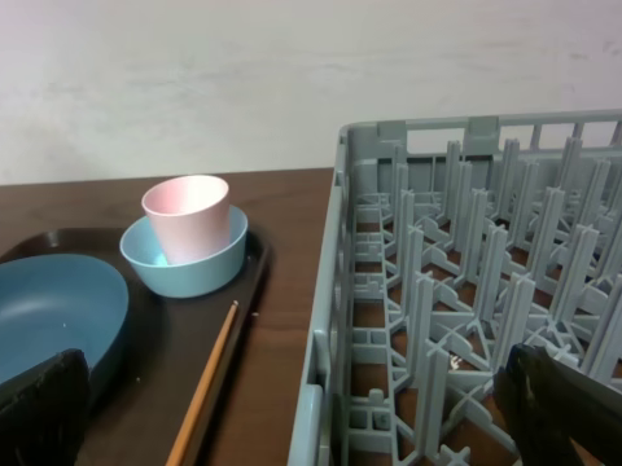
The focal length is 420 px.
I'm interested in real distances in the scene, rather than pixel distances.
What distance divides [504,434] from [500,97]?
17.75 inches

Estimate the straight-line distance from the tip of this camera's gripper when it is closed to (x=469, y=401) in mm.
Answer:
192

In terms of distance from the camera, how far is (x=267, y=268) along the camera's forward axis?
0.416m

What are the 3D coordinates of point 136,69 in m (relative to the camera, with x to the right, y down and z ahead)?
(-0.240, -0.226, 0.562)

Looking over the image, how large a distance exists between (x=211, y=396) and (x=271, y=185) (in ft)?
1.138

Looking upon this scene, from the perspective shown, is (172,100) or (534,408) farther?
(172,100)

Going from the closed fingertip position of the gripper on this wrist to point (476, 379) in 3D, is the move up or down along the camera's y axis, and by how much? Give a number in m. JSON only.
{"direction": "down", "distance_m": 0.057}

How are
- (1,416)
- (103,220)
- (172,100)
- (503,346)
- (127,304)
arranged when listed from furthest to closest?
(172,100), (103,220), (127,304), (503,346), (1,416)

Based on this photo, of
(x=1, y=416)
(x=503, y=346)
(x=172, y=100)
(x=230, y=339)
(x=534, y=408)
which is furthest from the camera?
(x=172, y=100)

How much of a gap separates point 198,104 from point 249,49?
4.11 inches

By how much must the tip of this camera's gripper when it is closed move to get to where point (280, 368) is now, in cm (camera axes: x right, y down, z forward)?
(-1.7, 6.5, 21.2)

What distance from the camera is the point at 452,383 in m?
0.267

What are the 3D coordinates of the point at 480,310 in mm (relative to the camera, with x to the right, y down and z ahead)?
(121, 55, 309)

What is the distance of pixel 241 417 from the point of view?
0.897 ft

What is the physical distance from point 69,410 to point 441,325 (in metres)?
0.265

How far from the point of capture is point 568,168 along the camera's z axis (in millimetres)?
417

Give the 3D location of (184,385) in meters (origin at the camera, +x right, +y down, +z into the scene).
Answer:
(-0.091, 0.110, 0.297)

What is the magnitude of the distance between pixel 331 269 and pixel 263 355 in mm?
120

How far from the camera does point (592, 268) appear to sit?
1.180 ft

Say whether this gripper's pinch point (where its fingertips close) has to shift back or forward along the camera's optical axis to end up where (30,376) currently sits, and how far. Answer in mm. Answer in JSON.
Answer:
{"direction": "back", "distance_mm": 20}

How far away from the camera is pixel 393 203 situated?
47.7 cm

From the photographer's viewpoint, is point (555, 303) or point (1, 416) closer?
point (1, 416)

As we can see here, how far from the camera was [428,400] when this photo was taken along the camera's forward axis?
0.695ft

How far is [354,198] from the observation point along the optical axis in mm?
467

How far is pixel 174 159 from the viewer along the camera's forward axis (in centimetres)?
62.7

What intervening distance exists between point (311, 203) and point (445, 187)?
0.158 meters
